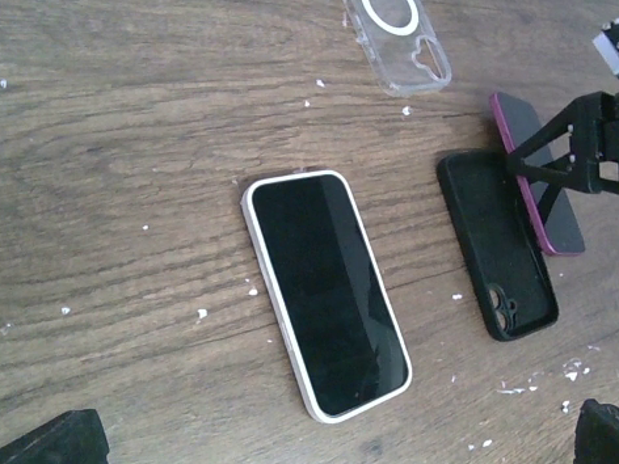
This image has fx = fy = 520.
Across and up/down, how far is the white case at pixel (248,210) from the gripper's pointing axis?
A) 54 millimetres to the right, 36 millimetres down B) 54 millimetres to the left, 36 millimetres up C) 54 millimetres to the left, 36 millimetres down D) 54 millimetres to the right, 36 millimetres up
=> C) 54 millimetres to the left, 36 millimetres down
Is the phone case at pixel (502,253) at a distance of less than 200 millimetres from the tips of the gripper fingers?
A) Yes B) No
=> B) No
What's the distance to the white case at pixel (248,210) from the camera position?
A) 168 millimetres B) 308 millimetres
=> B) 308 millimetres
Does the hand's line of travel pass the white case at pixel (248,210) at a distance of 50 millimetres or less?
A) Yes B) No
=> B) No
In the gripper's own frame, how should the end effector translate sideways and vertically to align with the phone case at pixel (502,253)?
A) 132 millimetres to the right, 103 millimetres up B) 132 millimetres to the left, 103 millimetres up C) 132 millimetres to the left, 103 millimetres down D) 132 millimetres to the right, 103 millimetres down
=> D) 132 millimetres to the right, 103 millimetres down
